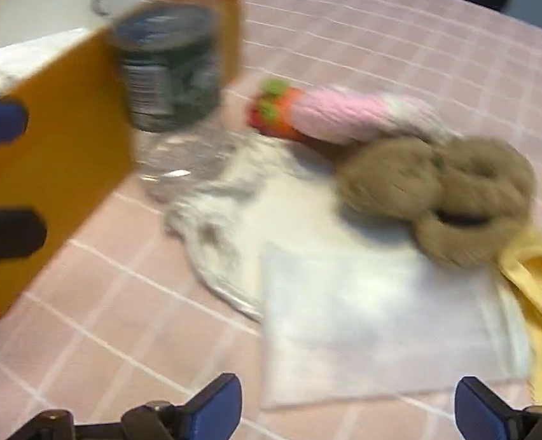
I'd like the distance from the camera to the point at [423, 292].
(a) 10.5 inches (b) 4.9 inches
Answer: (a) 10.5 inches
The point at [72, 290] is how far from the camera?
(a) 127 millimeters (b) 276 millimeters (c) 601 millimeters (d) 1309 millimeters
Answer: (b) 276 millimeters
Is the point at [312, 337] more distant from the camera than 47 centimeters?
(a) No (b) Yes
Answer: (a) No
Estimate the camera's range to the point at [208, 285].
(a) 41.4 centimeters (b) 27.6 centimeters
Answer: (b) 27.6 centimeters
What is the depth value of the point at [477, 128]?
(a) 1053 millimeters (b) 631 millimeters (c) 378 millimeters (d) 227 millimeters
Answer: (c) 378 millimeters
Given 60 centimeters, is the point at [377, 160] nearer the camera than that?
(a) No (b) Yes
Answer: (b) Yes
